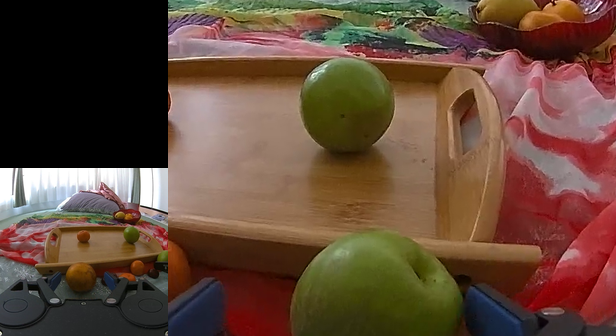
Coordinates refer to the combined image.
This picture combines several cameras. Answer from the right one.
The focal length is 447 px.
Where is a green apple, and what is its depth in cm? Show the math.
Position in the image: (347, 105)
Endpoints: (345, 57), (349, 153)
Size in pixels = sqrt((349 - 345)**2 + (153 - 57)**2) = 96 px
Physical size ~ 5.6 cm
Depth = focal length * physical size / size in pixels = 447 * 5.6 / 96 = 26.1 cm
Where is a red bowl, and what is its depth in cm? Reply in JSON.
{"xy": [592, 27], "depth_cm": 43.9}
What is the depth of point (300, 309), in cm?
11.9
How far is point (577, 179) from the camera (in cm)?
24.3
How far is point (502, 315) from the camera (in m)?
0.102
